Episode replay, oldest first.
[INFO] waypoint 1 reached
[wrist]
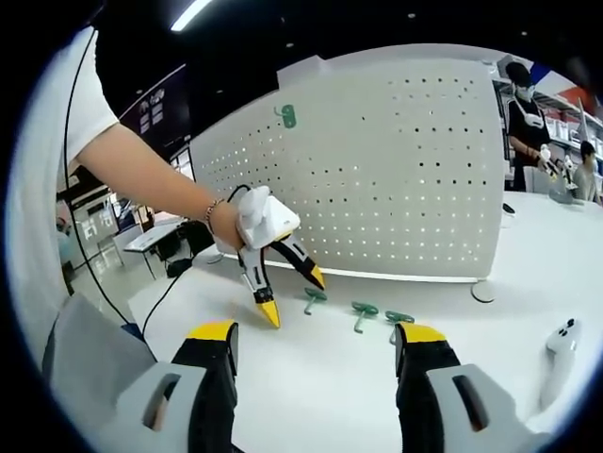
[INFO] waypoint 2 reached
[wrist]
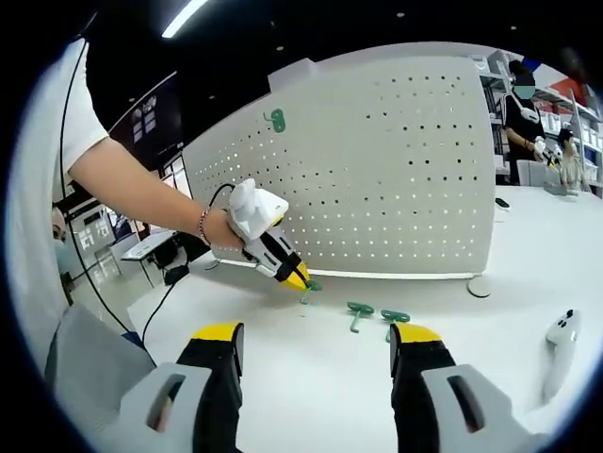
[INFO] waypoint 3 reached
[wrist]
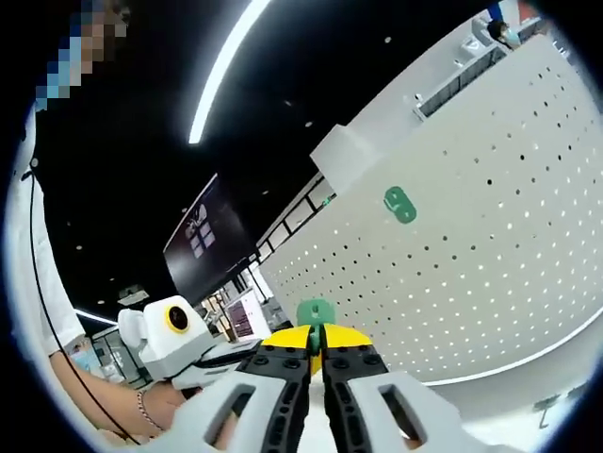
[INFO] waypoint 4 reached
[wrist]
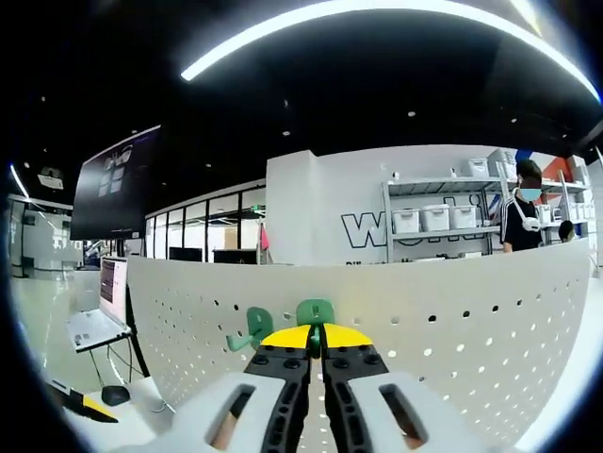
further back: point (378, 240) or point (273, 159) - point (273, 159)
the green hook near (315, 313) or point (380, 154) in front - the green hook near (315, 313)
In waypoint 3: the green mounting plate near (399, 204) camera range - 0.214 metres
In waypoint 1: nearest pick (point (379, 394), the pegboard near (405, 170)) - point (379, 394)
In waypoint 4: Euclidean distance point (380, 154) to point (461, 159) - 1.228 metres
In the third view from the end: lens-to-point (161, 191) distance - 0.231 metres
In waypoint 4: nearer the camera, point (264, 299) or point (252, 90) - point (264, 299)
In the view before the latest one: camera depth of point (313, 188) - 4.114 metres
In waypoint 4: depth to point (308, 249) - 2.604 metres
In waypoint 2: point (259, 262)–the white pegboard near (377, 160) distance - 0.239 metres
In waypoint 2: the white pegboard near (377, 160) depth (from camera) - 0.278 metres
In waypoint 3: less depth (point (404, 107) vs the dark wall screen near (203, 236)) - the dark wall screen near (203, 236)
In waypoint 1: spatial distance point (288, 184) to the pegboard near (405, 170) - 0.212 metres
